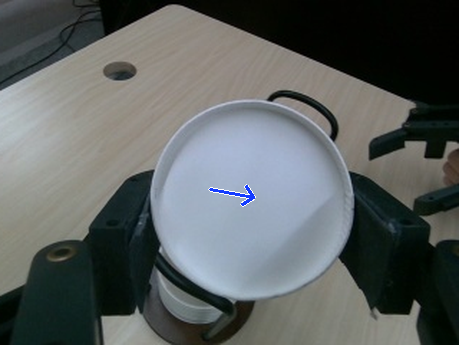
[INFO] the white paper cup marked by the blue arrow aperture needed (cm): 5.3
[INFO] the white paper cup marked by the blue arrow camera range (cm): 8.5
